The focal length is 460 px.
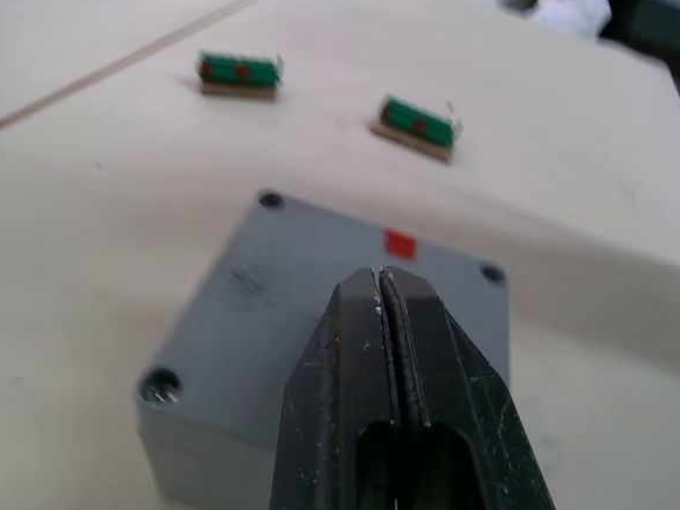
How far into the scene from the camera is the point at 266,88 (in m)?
0.276

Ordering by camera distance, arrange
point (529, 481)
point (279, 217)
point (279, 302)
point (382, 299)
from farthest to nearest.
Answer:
point (279, 217), point (279, 302), point (382, 299), point (529, 481)

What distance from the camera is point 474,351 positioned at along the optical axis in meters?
0.069

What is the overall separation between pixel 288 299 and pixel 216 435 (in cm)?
3.4

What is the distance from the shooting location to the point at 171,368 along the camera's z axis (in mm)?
97

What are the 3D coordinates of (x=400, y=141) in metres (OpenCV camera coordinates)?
(0.036, -0.068, 0.278)

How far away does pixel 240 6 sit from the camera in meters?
0.359

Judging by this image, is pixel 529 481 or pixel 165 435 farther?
pixel 165 435

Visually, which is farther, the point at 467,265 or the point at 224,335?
the point at 467,265

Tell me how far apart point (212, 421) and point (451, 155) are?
0.763ft

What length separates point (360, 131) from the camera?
27.7 cm

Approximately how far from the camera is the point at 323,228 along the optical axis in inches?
5.20

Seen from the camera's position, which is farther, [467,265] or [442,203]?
[442,203]

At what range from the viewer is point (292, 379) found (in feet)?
0.232

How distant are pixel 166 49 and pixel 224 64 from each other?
57 millimetres

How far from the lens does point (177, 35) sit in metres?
0.303

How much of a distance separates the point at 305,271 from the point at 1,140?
17.5cm

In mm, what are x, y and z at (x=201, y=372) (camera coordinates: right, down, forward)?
(-29, 25, 97)

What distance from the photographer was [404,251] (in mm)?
131

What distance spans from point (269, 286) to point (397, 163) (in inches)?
6.64

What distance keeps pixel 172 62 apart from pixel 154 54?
1.3 cm

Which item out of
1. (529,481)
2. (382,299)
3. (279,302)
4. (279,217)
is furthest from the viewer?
(279,217)

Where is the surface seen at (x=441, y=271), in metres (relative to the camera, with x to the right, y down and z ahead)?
(0.028, 0.004, 0.129)
